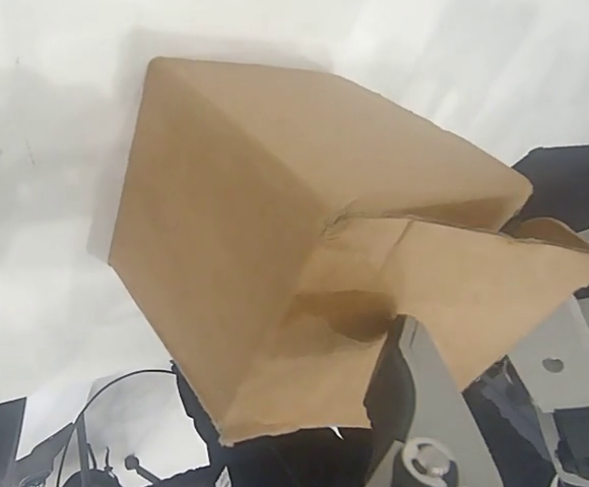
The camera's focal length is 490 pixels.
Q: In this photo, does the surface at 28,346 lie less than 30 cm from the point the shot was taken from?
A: Yes
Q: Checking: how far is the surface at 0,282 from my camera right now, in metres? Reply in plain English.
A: Looking through the camera, the surface at 0,282 is about 0.147 m away.
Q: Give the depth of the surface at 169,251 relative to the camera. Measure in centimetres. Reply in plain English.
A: The surface at 169,251 is at a depth of 14.1 cm.
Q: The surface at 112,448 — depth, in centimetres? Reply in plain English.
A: Looking through the camera, the surface at 112,448 is about 175.6 cm away.
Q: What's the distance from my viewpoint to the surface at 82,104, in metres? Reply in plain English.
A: Relative to the camera, the surface at 82,104 sits at a depth of 0.132 m.
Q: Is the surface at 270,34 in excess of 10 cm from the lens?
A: Yes
